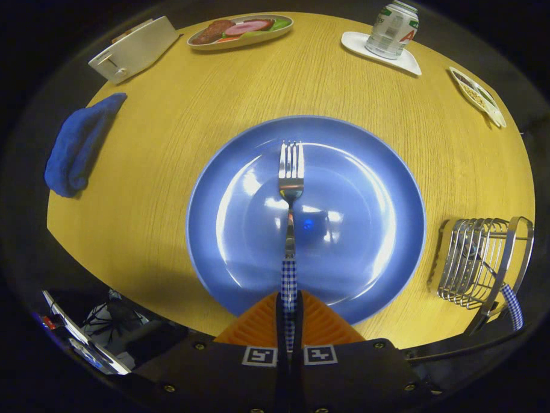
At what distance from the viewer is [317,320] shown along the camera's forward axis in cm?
9.1

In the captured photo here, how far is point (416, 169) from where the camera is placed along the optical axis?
0.175 m

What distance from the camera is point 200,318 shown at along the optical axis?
17.8cm

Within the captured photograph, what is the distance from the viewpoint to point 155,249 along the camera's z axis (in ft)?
0.624

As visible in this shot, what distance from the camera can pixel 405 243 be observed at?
5.99 inches

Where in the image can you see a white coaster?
(409, 63)

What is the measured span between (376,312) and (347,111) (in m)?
0.240

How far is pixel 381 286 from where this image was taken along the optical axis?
15.0 centimetres

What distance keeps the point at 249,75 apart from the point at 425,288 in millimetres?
372

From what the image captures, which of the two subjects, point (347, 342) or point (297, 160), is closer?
point (347, 342)

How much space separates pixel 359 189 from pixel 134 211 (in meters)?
0.252

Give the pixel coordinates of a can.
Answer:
(393, 29)

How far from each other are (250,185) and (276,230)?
51mm

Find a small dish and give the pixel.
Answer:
[478,95]

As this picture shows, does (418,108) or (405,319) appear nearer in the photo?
(405,319)

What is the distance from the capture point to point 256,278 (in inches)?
6.63

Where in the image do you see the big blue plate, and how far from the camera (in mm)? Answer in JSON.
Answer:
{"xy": [370, 193], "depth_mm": 170}

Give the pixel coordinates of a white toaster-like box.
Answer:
[135,49]

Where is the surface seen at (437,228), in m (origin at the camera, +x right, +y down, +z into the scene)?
(0.182, 0.025, 0.165)

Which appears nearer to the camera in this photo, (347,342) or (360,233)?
(347,342)

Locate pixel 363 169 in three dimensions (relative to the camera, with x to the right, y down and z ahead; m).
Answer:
(0.083, -0.041, 0.171)

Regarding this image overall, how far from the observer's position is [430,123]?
17.6 cm

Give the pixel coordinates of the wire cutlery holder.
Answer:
[473,264]
